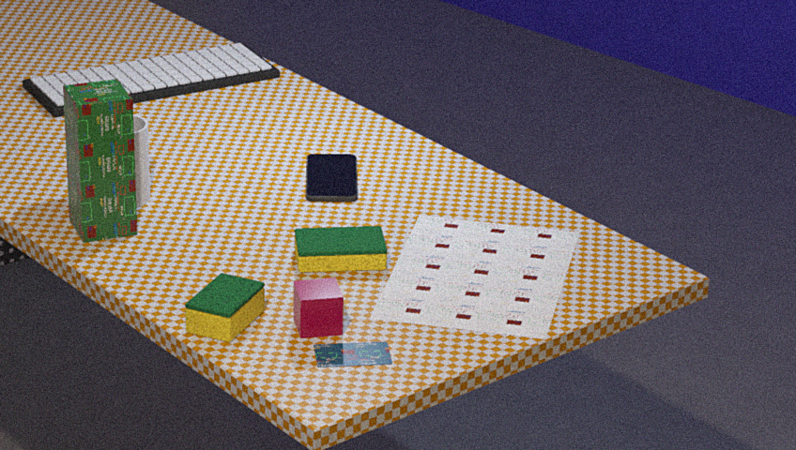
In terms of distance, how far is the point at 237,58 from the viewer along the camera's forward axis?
10.834 feet

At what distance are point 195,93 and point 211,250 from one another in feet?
1.736

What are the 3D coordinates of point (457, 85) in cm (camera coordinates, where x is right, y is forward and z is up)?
(14.0, 514.1, 32.8)

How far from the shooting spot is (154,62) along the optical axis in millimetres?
3284

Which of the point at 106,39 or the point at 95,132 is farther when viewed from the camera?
the point at 106,39

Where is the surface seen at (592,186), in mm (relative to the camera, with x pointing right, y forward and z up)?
(413, 4638, 83)

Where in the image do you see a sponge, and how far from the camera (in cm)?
(340, 248), 269.2 cm

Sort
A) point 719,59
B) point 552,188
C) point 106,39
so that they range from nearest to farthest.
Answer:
point 106,39
point 552,188
point 719,59

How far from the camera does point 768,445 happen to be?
12.101ft

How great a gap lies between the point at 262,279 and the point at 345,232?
0.431 ft

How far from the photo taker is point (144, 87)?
3.189 m

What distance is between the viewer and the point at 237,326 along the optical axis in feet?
8.322

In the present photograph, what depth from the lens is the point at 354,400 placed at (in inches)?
94.97

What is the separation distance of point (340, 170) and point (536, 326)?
1.606ft

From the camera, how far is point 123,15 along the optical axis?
351.2 centimetres

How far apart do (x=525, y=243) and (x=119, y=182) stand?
518 millimetres

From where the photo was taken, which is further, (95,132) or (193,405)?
(193,405)

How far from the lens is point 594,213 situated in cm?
451.5

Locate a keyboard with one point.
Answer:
(161, 75)
